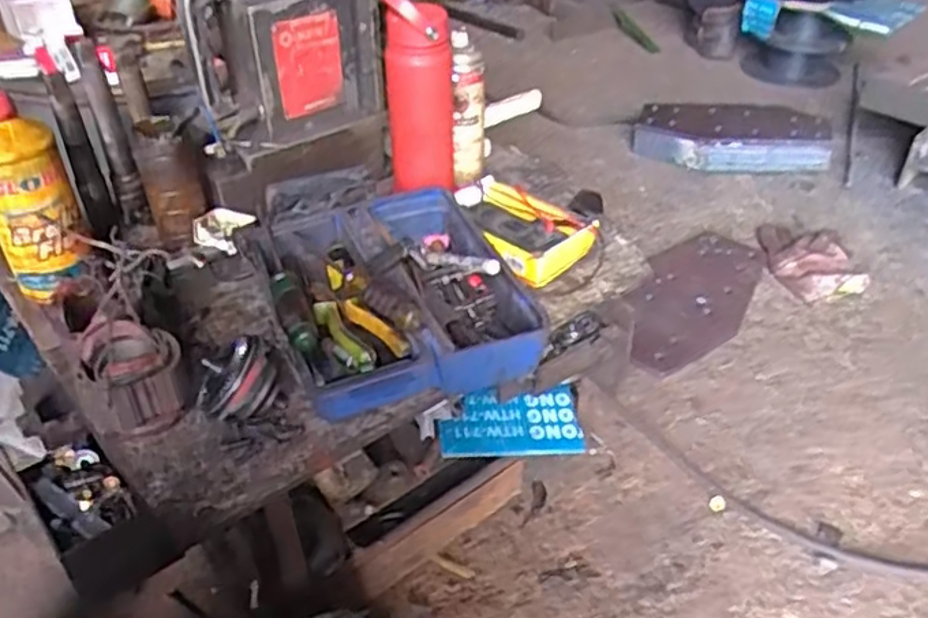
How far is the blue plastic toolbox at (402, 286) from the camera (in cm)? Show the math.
Edge pixels: (288, 343), (526, 290)
True size ≈ 24.9 cm
Size in the image = √((526 − 288)² + (343 − 290)²) = 244 px
Focal length ≈ 780 px
Depth = focal length × true size / size in the image = 780 × 24.9 / 244 = 79.6 cm
